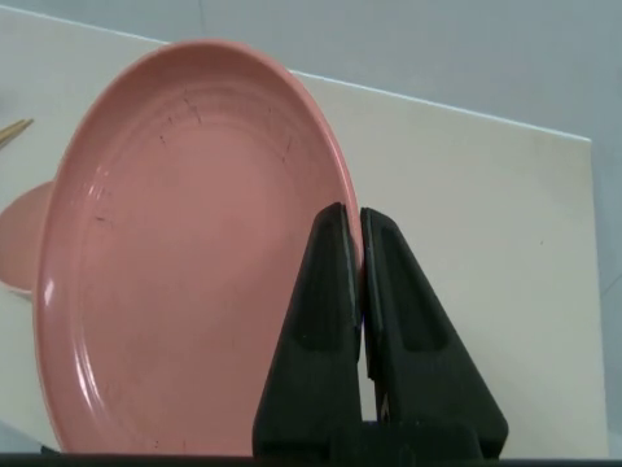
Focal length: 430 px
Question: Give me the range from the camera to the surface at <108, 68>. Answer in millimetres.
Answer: 714 millimeters

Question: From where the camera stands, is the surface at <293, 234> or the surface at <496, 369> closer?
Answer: the surface at <293, 234>

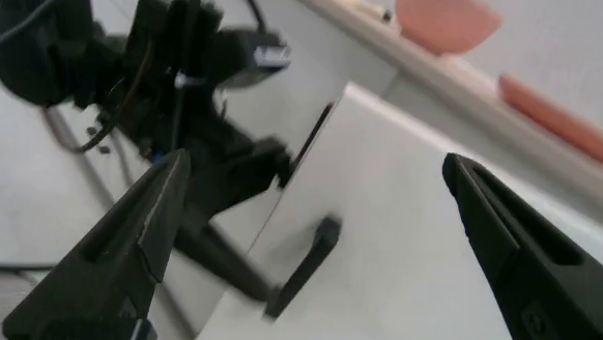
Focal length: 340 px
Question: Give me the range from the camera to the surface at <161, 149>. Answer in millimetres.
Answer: 227 millimeters

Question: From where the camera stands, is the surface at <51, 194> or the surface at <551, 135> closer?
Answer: the surface at <551, 135>

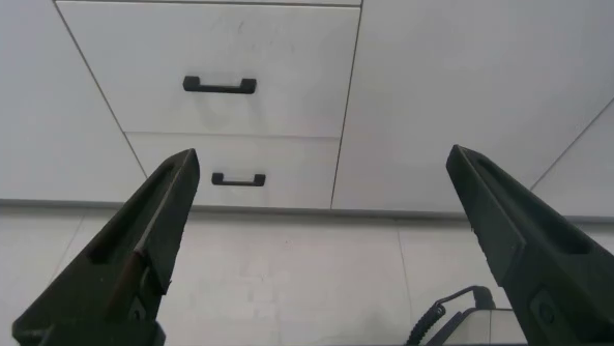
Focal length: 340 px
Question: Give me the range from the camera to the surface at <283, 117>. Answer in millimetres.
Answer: 529 millimeters

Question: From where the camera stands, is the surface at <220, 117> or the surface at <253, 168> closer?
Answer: the surface at <220, 117>

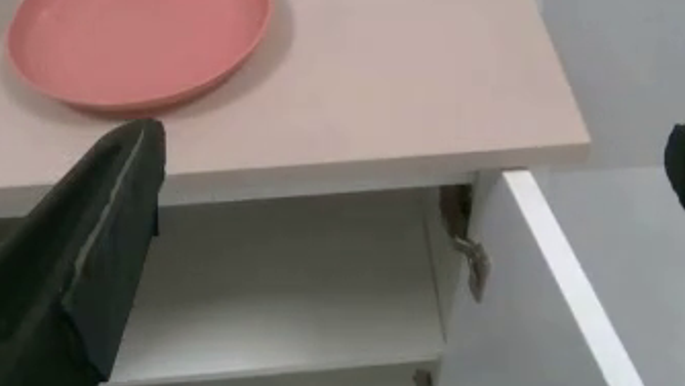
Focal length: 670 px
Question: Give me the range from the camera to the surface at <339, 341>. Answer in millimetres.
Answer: 718 millimeters

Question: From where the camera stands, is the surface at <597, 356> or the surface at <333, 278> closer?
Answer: the surface at <597, 356>

